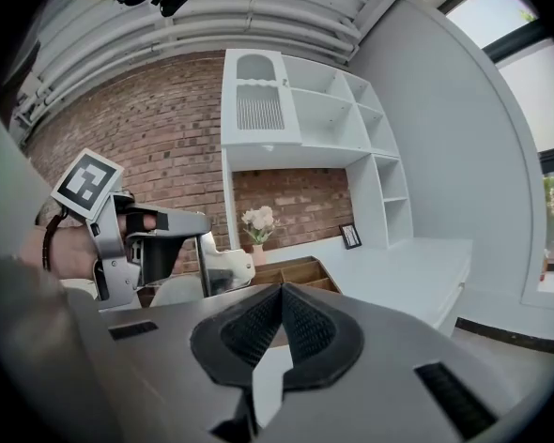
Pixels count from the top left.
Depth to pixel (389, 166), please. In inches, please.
I'd say 28.7 in.
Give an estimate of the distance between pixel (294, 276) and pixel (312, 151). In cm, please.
About 51.5 cm.
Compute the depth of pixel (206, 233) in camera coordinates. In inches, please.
Approximately 7.3 in.
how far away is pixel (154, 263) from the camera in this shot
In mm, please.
Its depth is about 154 mm.
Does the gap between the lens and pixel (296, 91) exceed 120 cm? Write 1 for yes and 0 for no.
0
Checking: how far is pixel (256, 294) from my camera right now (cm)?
Pixel (256, 294) sits about 9.6 cm away.
